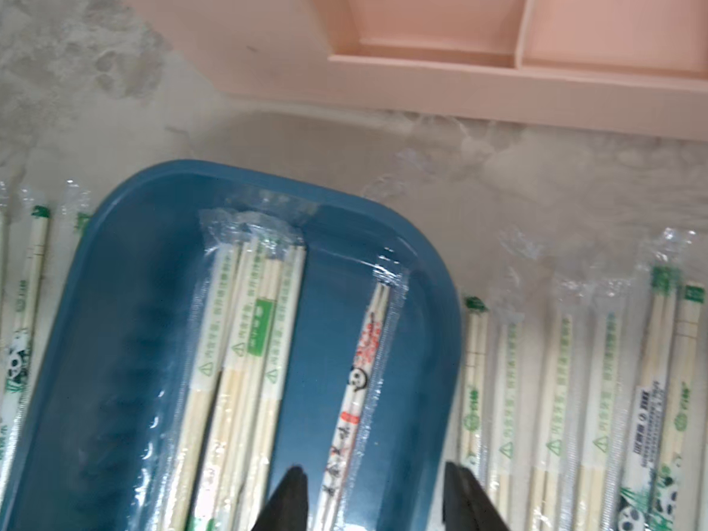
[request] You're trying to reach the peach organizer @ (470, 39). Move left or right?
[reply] Right!
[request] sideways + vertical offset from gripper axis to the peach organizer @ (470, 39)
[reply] 4.2 cm to the right, 9.4 cm up.
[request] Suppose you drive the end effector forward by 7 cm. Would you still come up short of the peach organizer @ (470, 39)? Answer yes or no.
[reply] Yes.
